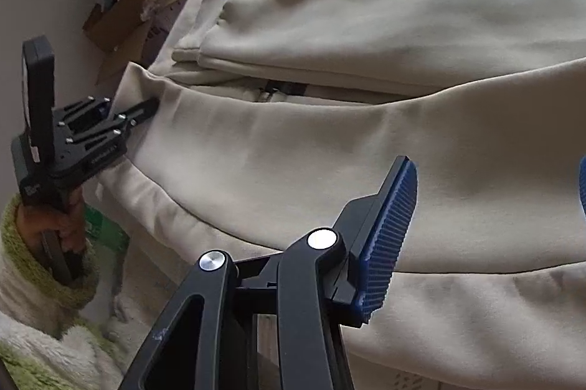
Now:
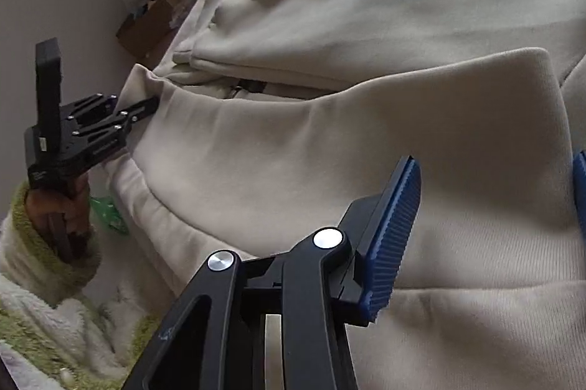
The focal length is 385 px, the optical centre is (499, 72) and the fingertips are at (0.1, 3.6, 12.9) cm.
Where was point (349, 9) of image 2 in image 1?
[409, 13]
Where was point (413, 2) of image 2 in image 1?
[486, 11]
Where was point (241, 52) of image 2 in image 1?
[276, 52]
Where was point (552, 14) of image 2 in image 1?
out of view
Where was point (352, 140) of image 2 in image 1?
[443, 144]
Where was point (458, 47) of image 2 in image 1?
[543, 55]
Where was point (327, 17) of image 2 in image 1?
[382, 19]
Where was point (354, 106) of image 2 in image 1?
[443, 111]
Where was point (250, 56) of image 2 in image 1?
[290, 57]
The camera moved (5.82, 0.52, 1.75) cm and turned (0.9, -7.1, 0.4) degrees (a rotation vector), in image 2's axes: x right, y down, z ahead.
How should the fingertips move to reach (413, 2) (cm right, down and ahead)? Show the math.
In image 1: (486, 11)
Lens distortion: small
Without the rotation = (486, 11) rotated by (-0.9, 7.1, -0.4) degrees = (533, 17)
Shift in x = 533 − 413 = 120 px
Pixels from centre = 533 − 499 = 34 px
Depth = (focal length × move right − pixels from centre × move ahead) ÷ shift = (385 × 5.82 − 34 × 1.75) ÷ 120 = (2240.7 − 59.5) ÷ 120 = 2181.2 ÷ 120 = 18.2 cm
Right of the camera ≈ -4.2 cm
Down from the camera ≈ -3.4 cm
From the fingertips = (right, down, depth) − fingertips = (-4.2, -3.4, 18.2) − (0.1, 3.6, 12.9) = (-4.3, -7.0, 5.3) cm
Is that point where the fingertips would close? no
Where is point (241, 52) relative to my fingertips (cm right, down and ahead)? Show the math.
In image 1: (276, 52)
Lens distortion: too large to triangulate
Depth by eye ≈ 21.9 cm
Right of the camera ≈ -17.6 cm
Down from the camera ≈ -1.3 cm
From the fingertips = (right, down, depth) − fingertips = (-17.6, -1.3, 21.9) − (0.1, 3.6, 12.9) = (-17.7, -4.9, 9.0) cm
Is that point where the fingertips would close? no
